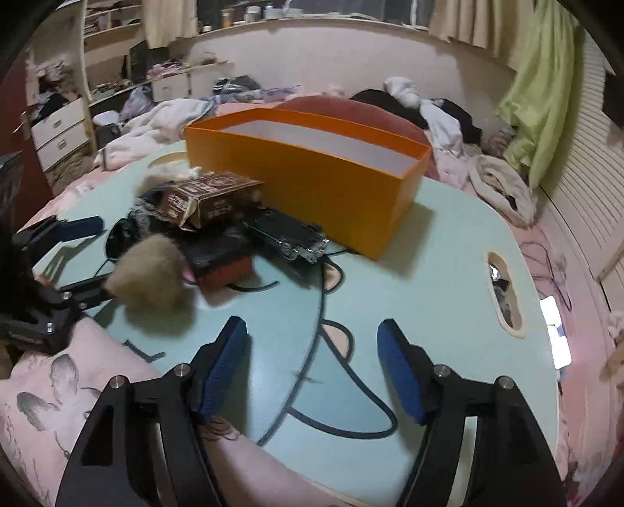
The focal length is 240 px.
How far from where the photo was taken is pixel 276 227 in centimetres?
15.4

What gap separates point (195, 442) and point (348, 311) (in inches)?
4.62

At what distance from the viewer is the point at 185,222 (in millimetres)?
127

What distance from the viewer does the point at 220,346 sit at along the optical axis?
0.086 m

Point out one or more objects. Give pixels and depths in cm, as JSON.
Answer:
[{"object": "orange box", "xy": [312, 172], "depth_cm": 15.6}, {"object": "black toy car", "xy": [289, 234], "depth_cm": 15.0}, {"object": "tan pompom", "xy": [150, 273], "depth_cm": 10.5}, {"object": "brown carton", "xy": [211, 199], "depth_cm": 13.1}, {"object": "red-sided black box", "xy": [222, 265], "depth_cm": 13.0}]

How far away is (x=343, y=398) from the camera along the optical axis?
0.353 feet

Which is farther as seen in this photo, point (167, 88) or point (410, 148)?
point (167, 88)

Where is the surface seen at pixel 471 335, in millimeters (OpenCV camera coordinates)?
(114, 52, 137)

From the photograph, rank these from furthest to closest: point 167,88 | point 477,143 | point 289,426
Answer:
point 167,88, point 477,143, point 289,426

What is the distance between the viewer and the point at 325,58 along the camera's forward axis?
40.57 inches

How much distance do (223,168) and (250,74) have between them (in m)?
1.602

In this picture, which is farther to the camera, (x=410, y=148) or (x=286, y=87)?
(x=286, y=87)

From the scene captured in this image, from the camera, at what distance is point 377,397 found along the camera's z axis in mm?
108

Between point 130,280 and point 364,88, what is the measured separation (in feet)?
4.786

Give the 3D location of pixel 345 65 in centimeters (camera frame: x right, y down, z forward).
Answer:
(20.3, -112.4, 102.6)

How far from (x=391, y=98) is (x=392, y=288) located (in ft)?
3.410

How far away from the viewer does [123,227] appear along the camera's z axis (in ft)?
0.462

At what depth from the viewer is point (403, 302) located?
15.5 cm
